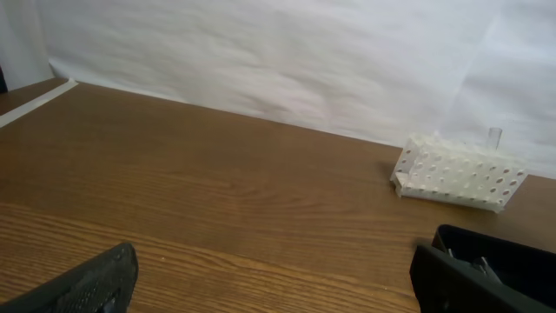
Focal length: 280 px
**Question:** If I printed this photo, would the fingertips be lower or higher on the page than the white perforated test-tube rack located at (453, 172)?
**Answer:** Lower

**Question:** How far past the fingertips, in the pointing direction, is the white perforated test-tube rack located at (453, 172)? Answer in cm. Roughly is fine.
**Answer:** 33 centimetres

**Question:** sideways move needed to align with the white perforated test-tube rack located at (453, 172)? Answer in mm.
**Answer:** Right by 264 millimetres

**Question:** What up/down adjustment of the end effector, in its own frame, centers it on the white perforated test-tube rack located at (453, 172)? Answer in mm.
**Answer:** Down by 144 millimetres

